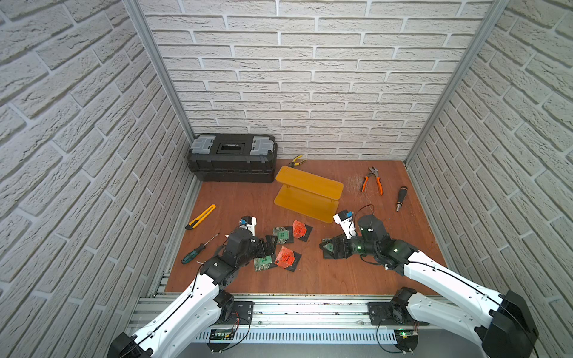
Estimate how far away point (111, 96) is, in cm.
63.6
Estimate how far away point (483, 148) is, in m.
0.772
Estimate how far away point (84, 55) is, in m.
0.553
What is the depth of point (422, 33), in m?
0.782
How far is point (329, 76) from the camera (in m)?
0.906
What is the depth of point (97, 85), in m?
0.589
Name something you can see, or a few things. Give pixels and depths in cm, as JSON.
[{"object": "red tea bag", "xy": [299, 228], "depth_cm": 96.3}, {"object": "black orange screwdriver handle", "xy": [403, 192], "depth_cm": 107.8}, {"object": "yellow handled pliers", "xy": [293, 163], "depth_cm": 121.2}, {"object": "black plastic toolbox", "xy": [220, 157], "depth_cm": 100.7}, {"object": "orange handled pliers", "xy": [373, 171], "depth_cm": 116.7}, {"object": "yellow two-tier wooden shelf", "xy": [303, 192], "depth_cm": 94.2}]
